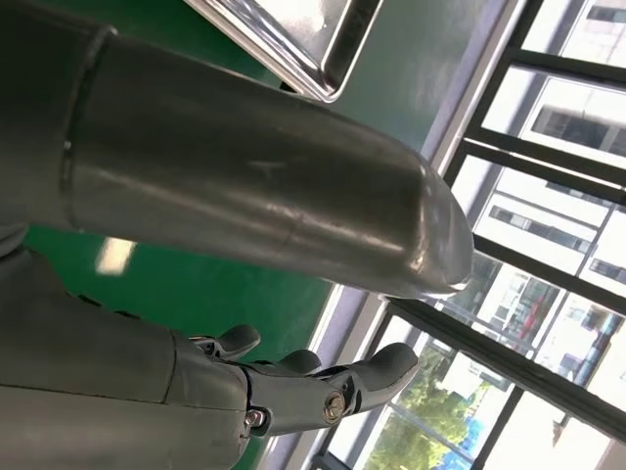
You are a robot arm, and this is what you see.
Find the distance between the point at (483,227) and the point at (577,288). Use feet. 1.9 feet
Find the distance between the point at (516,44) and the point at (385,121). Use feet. 7.7 feet
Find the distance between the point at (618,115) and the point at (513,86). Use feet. 1.8 feet
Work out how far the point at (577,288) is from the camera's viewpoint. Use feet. 7.3 feet
